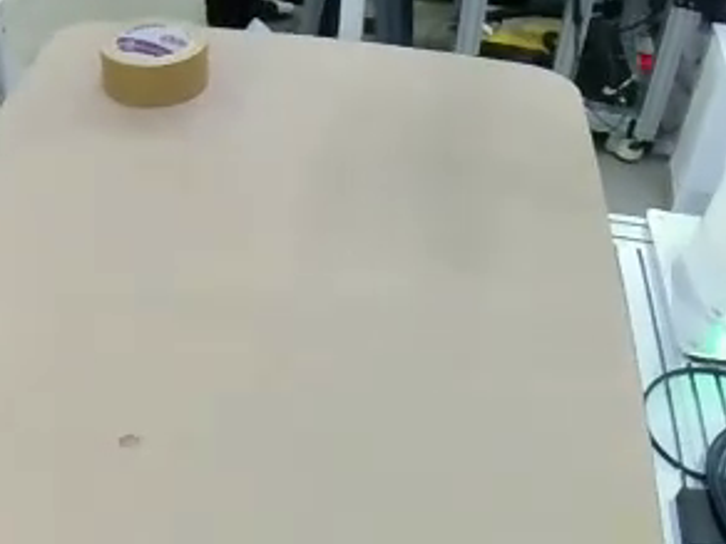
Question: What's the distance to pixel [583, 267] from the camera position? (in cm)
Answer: About 74.8 cm

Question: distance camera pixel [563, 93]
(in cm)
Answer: About 96.4 cm

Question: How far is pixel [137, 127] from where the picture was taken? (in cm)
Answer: About 84.0 cm

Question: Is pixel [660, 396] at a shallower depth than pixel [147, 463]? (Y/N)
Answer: N

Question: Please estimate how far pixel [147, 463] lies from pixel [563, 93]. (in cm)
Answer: About 63.0 cm

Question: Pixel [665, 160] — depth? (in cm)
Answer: About 261.6 cm

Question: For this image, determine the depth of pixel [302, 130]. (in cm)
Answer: About 85.8 cm

